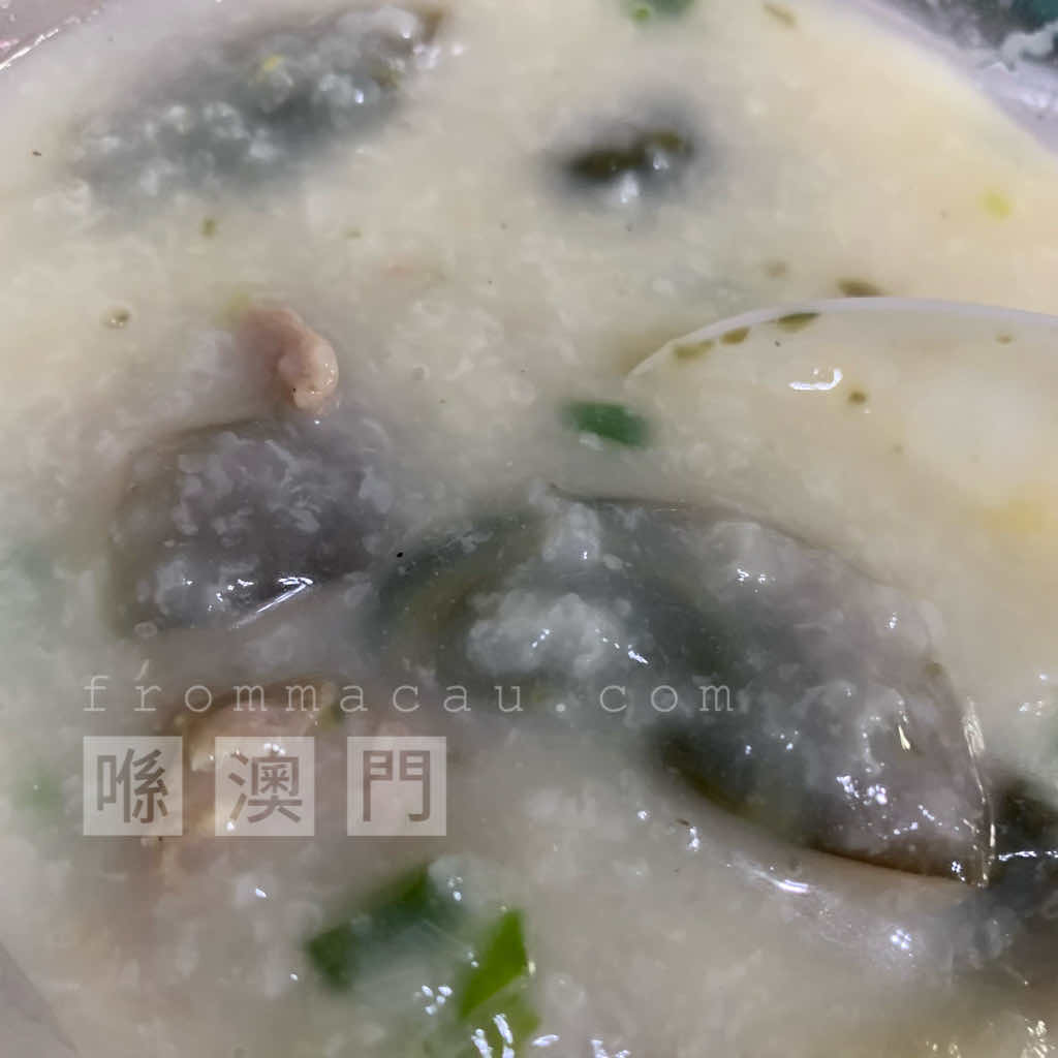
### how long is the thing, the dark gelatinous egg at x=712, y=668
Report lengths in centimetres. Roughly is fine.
4

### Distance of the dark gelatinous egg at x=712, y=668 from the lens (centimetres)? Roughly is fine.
13

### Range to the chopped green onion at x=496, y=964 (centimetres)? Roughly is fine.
12

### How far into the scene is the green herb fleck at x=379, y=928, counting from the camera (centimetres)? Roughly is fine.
12

